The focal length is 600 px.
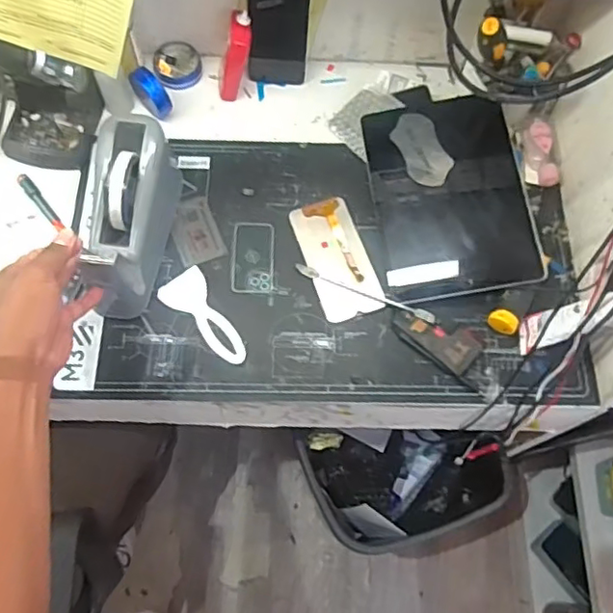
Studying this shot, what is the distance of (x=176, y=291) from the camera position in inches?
26.52

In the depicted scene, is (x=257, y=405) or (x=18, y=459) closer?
(x=18, y=459)

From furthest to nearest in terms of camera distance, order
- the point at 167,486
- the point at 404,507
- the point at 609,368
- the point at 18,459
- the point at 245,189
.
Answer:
the point at 167,486
the point at 404,507
the point at 245,189
the point at 609,368
the point at 18,459

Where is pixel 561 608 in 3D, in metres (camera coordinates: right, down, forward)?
(0.507, 0.601, 1.187)

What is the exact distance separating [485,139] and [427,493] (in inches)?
22.23

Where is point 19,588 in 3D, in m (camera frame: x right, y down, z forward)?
(-0.183, 0.179, 0.380)

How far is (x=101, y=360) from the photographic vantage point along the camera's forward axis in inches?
25.15

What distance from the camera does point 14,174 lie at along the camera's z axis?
730 mm

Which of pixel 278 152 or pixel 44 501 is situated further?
pixel 278 152

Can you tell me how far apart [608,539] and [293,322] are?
2.410 feet

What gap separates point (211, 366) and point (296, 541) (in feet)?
2.568

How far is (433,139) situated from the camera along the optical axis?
719 millimetres

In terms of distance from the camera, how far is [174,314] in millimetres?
662

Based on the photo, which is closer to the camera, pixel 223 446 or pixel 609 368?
pixel 609 368

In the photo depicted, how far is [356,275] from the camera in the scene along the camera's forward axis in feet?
2.263

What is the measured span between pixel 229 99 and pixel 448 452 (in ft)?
2.139

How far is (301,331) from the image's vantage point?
2.181 ft

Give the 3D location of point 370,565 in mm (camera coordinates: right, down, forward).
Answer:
(136, 549, 1265)

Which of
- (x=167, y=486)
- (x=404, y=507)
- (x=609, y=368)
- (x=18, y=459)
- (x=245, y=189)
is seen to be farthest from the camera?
(x=167, y=486)

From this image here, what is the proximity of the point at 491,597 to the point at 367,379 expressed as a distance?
2.889 feet

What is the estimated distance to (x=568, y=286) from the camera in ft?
2.306

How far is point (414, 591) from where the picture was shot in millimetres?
1253

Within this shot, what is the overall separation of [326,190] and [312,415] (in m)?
0.274
